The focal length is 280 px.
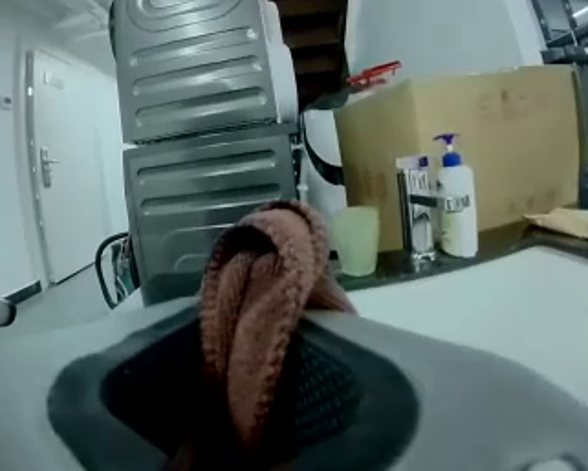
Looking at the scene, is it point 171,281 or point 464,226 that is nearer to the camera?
point 464,226

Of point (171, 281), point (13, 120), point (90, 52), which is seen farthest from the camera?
point (90, 52)

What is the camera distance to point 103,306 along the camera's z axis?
1.60 metres

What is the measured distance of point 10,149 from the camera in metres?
1.30

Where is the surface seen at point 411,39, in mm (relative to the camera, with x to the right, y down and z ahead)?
(658, -959, 1190)

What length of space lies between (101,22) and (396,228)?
2918mm

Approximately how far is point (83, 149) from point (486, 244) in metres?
3.02

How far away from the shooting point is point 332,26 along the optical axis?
6.064ft

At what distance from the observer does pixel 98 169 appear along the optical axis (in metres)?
2.38

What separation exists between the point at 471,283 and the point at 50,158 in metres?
2.69

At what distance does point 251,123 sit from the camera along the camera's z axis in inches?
27.77

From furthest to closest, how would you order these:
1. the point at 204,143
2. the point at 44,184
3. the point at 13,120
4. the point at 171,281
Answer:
the point at 44,184
the point at 13,120
the point at 204,143
the point at 171,281

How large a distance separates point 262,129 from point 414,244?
0.47 metres

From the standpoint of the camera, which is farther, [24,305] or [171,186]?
[24,305]

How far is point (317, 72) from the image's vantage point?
2167 mm

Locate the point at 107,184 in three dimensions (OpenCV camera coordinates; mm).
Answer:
(-2020, -484, 2545)

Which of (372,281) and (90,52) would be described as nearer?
(372,281)

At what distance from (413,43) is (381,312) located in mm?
1440

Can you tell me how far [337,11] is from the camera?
1628mm

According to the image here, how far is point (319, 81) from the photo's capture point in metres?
2.35

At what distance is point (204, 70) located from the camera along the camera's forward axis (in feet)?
2.12

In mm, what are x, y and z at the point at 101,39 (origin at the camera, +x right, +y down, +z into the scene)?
(-2088, -2108, 2062)

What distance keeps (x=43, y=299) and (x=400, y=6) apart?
303.1cm
